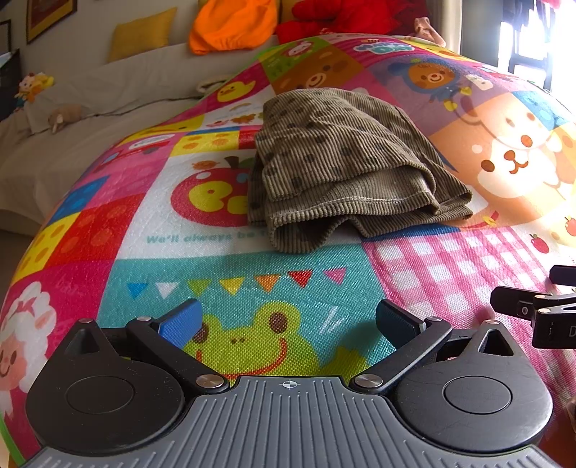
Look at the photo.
| the beige sofa at [90, 119] depth value (centimeters) | 96.3 |
| larger camera distance the yellow cushion at [143, 34] or the brown dotted corduroy garment at [345, 169] | yellow cushion |
| depth at pixel [191, 76] (centimeters) | 93.1 |
| the colourful play mat at [223, 277] camera distance (centimeters) | 17.5 |
| point-to-point distance the beige sofa at [90, 119]–the colourful play mat at [223, 277] (centimeters) | 137.2 |
